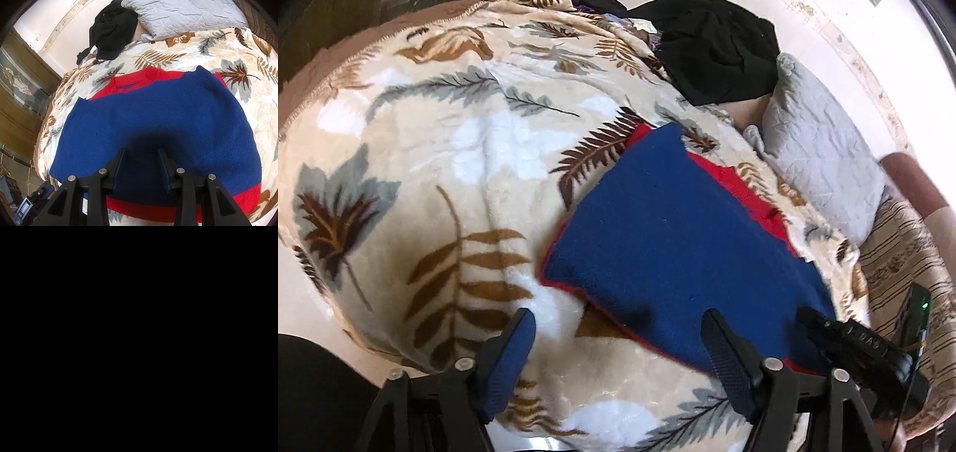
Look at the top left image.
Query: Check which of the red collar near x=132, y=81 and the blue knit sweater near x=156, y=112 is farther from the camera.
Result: The red collar.
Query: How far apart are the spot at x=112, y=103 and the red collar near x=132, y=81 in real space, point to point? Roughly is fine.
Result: About 82 mm.
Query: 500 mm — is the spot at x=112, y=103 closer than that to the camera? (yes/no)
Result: Yes.
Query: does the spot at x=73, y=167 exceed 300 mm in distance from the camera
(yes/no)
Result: No.
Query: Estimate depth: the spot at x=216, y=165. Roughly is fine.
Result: About 85 mm.
